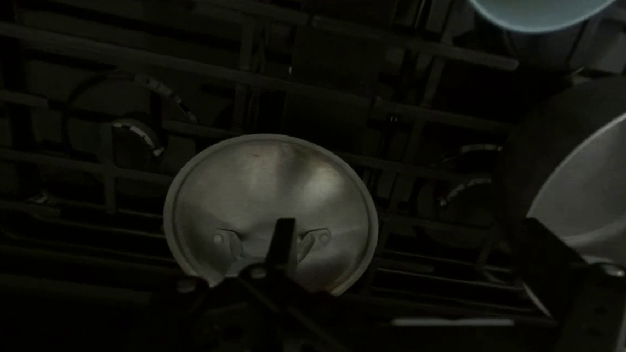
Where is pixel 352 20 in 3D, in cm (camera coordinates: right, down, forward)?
(3.3, -12.9, 33.5)

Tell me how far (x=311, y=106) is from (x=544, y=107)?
0.615ft

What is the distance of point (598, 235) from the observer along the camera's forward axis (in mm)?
384

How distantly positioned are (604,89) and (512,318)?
0.264 metres

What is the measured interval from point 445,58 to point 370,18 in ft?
0.232

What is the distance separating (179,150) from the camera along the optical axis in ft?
1.299

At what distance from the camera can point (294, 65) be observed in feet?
1.152

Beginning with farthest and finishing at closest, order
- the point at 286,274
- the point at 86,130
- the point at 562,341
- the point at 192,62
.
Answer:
1. the point at 86,130
2. the point at 192,62
3. the point at 286,274
4. the point at 562,341

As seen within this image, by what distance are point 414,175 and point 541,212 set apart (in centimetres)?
13.2

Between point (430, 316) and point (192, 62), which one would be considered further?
point (430, 316)

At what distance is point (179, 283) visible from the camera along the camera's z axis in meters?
0.108

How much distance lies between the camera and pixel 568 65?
1.064ft

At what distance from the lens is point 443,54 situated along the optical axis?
0.314 m

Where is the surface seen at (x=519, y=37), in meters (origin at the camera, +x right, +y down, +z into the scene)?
(0.170, -0.114, 0.327)

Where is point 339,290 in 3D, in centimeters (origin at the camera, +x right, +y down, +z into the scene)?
(2.7, 11.4, 39.7)

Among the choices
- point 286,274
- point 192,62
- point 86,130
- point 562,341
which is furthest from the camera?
point 86,130

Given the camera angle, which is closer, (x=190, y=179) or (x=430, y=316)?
(x=190, y=179)

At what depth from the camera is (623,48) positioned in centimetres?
34.5

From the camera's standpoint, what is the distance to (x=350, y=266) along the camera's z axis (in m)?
0.392

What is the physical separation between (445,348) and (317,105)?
0.287m

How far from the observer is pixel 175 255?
1.251ft

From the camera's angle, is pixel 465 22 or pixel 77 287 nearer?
pixel 465 22
